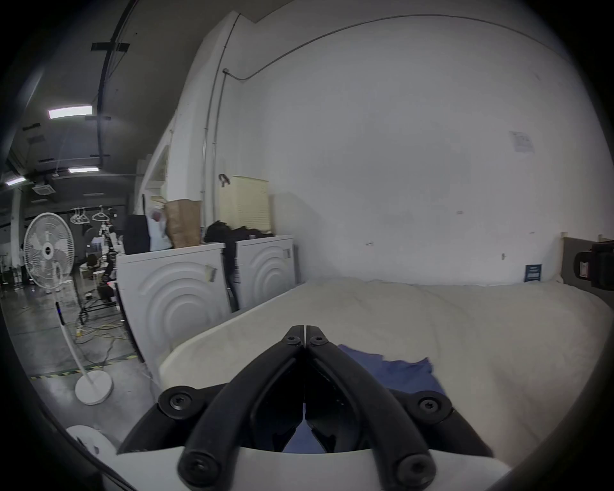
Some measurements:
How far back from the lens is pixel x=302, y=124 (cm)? 142.6 centimeters
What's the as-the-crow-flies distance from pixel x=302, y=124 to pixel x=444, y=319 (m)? 1.757 meters
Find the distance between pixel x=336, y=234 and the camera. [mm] 1391 millimeters
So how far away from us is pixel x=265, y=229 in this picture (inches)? 60.1 inches
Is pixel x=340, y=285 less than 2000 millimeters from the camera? yes
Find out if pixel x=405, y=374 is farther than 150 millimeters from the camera yes
